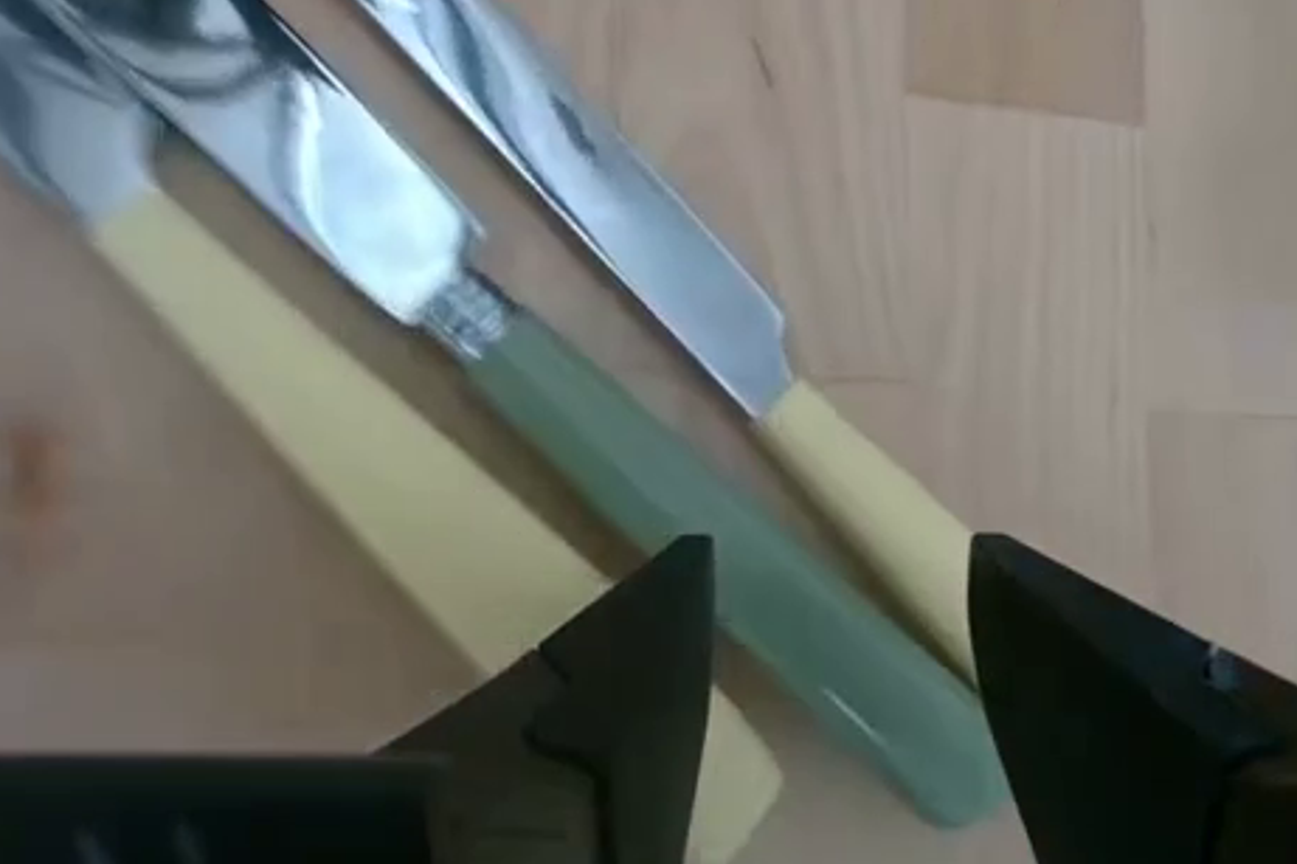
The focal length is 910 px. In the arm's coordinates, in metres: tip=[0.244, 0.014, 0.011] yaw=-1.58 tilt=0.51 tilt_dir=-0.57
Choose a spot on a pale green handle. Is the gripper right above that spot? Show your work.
Pale green handle: pixel (741, 558)
Where the gripper would land: (794, 555)
Gap right in the picture ≈ -0.008 m
Gap up in the picture ≈ 0.000 m
Picture right, in the arm's axes = (cos(yaw), sin(yaw)) = (cos(-1.58), sin(-1.58)) = (-0.009, -1.000)
Picture up, in the arm's axes = (-sin(yaw), cos(yaw)) = (1.000, -0.009)
Move = gap right * picture right + gap up * picture up = -0.008 * (-0.009, -1.000) + 0.000 * (1.000, -0.009) = (0.000, 0.008) m
Goal = tip + move = (0.244, 0.014) + (0.000, 0.008) = (0.244, 0.022) m
Distance to move = sqrt(0.000^2 + 0.008^2) = 0.008 m
Lined up (within 0.02 m)? 0.008 < 0.02, so yes
